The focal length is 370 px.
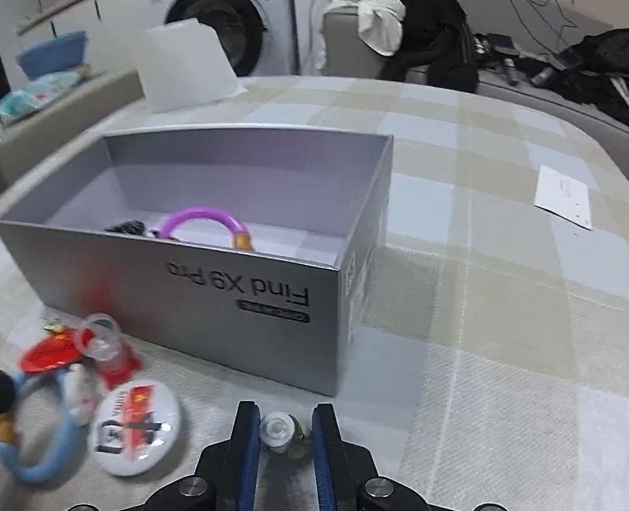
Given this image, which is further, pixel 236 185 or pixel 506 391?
pixel 236 185

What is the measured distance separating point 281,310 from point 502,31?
155.3cm

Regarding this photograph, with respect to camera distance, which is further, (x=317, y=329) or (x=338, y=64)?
(x=338, y=64)

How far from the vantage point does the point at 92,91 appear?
486mm

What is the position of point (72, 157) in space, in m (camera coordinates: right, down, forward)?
(-0.143, -0.066, 0.188)

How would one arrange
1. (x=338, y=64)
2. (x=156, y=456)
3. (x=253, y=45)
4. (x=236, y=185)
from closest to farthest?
(x=156, y=456) → (x=236, y=185) → (x=338, y=64) → (x=253, y=45)

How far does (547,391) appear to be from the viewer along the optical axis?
130 millimetres

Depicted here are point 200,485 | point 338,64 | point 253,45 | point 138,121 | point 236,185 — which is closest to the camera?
point 200,485

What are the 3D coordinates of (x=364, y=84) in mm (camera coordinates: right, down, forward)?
(72, -242, 483)

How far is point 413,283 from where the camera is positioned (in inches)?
7.10

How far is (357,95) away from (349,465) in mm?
436

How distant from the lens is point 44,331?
0.536 ft

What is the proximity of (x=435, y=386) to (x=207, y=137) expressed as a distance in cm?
16.6

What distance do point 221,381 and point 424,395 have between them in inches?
3.19

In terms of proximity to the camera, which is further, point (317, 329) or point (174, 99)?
point (174, 99)

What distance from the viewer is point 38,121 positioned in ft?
1.328

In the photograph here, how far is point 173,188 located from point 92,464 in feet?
0.543

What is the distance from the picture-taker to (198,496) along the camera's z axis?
64 mm

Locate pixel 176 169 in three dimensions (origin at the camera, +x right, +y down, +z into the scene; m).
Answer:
(-0.081, -0.054, 0.211)

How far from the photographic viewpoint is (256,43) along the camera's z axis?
1206mm

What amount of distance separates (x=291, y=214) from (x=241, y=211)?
0.105 ft

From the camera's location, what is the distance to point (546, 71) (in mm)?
917

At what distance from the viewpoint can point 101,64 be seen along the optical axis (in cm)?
150.0
